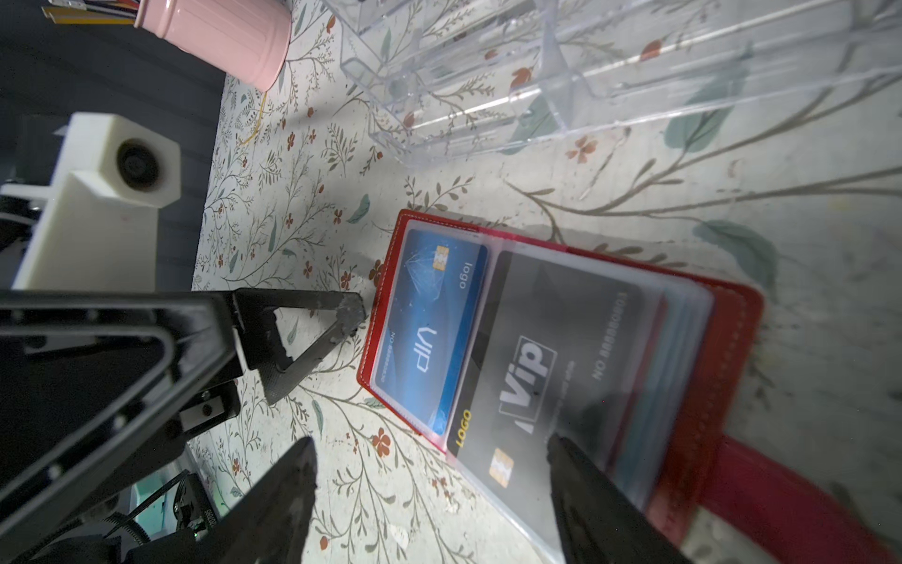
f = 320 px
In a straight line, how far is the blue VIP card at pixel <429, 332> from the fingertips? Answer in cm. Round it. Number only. 6
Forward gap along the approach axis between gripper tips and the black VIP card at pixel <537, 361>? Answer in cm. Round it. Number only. 3
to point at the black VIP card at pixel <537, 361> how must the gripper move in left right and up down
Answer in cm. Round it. right by 4; up by 1
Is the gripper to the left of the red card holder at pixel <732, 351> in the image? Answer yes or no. yes
